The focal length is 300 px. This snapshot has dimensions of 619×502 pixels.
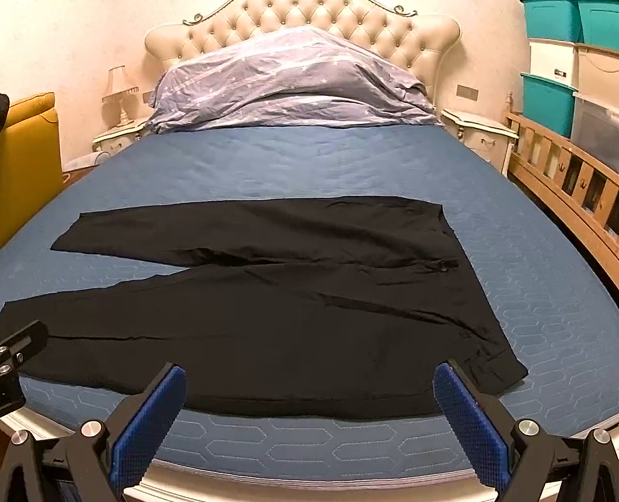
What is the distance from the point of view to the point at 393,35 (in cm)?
139.2

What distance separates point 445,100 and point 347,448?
6.799 feet

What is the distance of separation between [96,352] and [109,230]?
34.8 centimetres

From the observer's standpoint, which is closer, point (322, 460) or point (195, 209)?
point (322, 460)

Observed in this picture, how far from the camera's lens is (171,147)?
1105mm

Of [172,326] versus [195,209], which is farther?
[195,209]

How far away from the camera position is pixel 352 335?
315mm

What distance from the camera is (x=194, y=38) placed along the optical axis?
1475mm

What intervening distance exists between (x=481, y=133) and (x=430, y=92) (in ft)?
1.331

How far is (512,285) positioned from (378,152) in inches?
25.42

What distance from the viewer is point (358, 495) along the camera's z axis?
188 mm

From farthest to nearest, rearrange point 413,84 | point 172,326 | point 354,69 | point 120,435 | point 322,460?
1. point 413,84
2. point 354,69
3. point 172,326
4. point 322,460
5. point 120,435

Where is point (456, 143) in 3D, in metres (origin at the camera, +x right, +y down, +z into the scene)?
(0.622, -0.474, 1.113)

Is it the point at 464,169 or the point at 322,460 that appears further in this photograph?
the point at 464,169

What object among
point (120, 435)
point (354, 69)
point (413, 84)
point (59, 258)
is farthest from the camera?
point (413, 84)

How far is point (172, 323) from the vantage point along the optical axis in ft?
1.096

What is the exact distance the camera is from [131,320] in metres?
0.337

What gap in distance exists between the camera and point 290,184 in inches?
27.29

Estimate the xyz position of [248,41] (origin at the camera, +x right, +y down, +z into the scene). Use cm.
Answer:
(-31.5, -109.9, 124.6)

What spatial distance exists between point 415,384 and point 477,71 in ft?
6.870

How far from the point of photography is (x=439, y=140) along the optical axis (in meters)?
1.127

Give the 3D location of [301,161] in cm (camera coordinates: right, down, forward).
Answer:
(-2.4, -25.6, 82.9)

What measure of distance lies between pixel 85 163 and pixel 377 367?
1.877 meters
